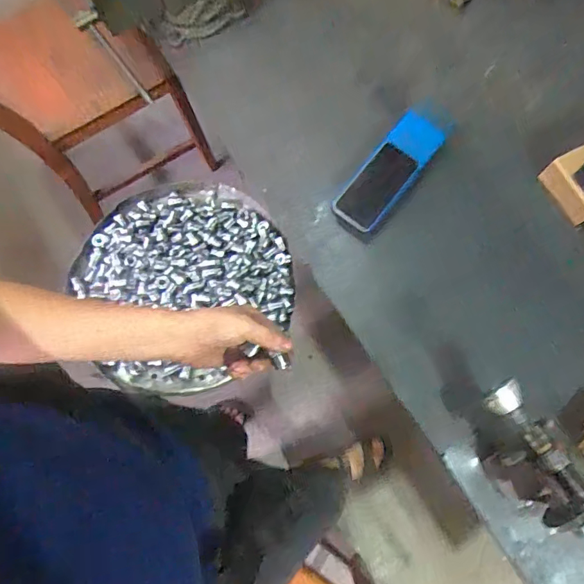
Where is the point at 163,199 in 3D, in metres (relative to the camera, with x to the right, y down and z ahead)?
(-0.235, -0.173, 0.872)

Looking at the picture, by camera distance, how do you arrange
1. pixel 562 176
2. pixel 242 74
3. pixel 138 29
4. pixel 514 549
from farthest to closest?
pixel 242 74
pixel 138 29
pixel 562 176
pixel 514 549

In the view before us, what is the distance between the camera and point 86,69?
3.677 feet

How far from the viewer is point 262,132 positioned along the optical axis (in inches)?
50.79

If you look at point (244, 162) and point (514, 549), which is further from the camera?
point (244, 162)

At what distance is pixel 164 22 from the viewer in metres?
0.894

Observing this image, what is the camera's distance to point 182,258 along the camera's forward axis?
817 mm

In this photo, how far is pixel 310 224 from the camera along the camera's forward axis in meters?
0.847

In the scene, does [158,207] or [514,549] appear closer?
[514,549]

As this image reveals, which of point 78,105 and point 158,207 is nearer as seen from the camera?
point 158,207

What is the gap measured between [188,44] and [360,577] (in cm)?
131.7

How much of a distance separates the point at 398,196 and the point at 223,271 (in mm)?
342

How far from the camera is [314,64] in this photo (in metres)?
1.104

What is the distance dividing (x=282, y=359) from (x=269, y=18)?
834mm

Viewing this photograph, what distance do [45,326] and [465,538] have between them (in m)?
1.224

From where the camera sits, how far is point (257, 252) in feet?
2.758

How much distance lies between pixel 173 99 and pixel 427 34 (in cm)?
63.2

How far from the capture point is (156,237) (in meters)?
0.826

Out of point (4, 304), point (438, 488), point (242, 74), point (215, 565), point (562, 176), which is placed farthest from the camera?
point (438, 488)

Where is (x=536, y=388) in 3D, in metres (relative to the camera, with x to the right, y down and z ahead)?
(0.425, 0.167, 0.780)

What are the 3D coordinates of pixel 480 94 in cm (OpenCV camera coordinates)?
(40.6, -42.7, 95.4)

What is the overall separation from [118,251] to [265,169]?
0.690m

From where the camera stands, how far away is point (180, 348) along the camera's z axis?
45.4 cm
